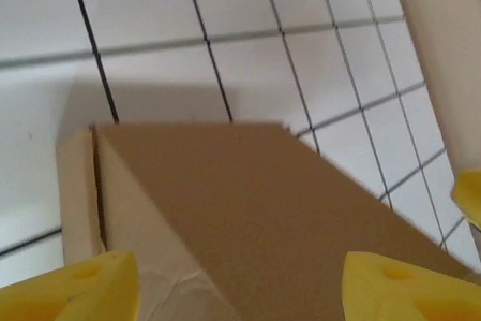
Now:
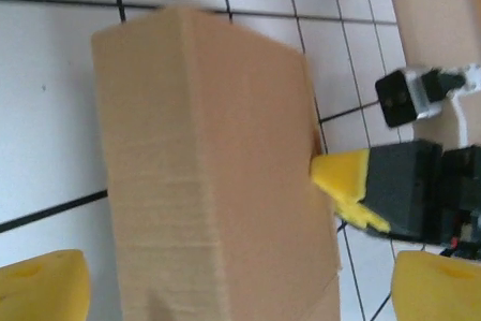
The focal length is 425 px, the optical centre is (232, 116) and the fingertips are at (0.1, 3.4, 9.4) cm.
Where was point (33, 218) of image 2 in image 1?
[25, 244]
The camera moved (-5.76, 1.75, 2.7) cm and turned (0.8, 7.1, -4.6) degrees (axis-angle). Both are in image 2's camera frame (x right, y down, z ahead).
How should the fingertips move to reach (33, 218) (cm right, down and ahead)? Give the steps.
Match in image 1: (25, 244)
Lens distortion: small
Corrected for the turn = (25, 244) rotated by (-0.8, -7.1, 4.6) degrees = (-57, 240)
Parallax in x = -57 - 33 = -90 px
Pixels from centre = -57 - 232 = -289 px
Depth = (focal length × move right - pixels from centre × move ahead) / parallax = (425 × (-5.76) - (-289) × 2.7) / (-90) = (-2448 - (-780.3)) / (-90) = -1667.7 / (-90) = 18.5 cm
Right of the camera = (x - centre x) × depth / focal length = (33 - 232) × 18.5 / 425 = -8.7 cm
Down from the camera = (y - centre y) × depth / focal length = (218 - 116) × 18.5 / 425 = 4.4 cm
From the fingertips = (right, down, depth) - fingertips = (-8.7, 4.4, 18.5) - (0.1, 3.4, 9.4) = (-8.8, 1.0, 9.1) cm
Between the fingers? no
